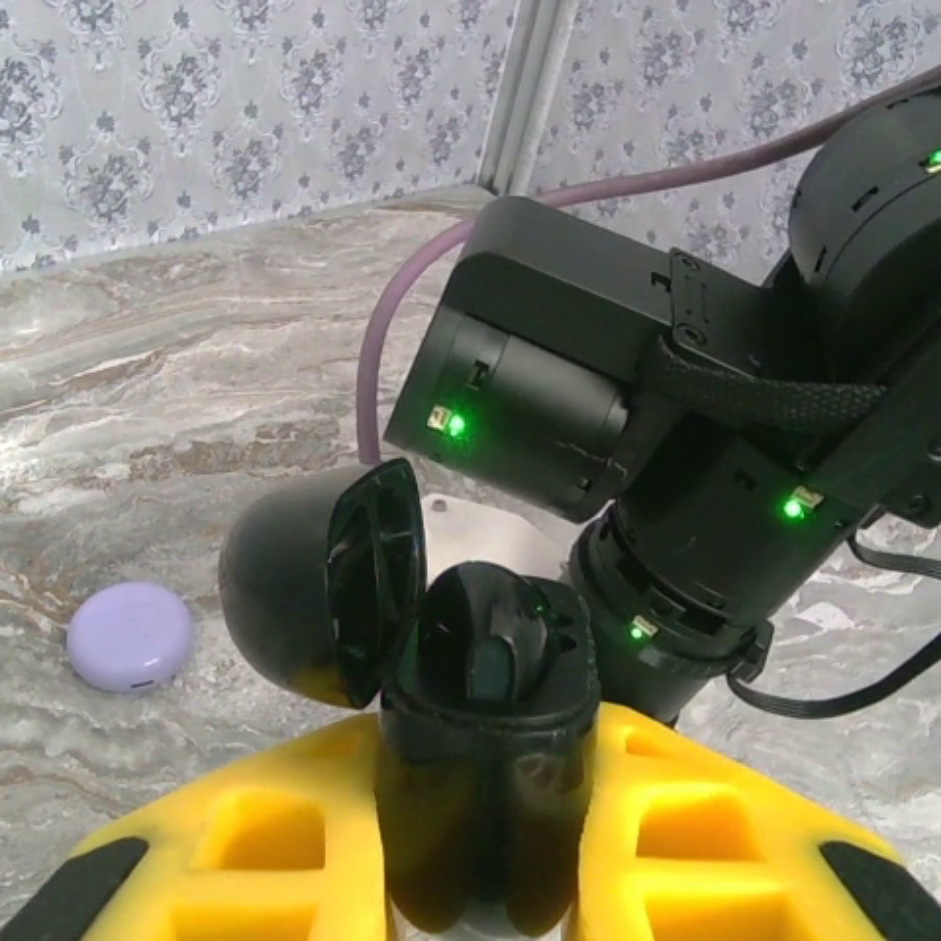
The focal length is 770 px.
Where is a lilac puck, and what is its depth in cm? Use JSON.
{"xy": [130, 636], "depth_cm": 31.5}
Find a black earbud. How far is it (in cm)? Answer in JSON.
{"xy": [489, 632], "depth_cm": 6.8}
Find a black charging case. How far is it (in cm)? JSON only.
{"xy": [508, 687], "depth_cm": 6.7}
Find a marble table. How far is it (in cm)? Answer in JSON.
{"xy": [8, 451], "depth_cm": 39.5}
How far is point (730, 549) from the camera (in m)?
0.198
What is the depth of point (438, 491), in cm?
44.5
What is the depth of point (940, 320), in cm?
13.9
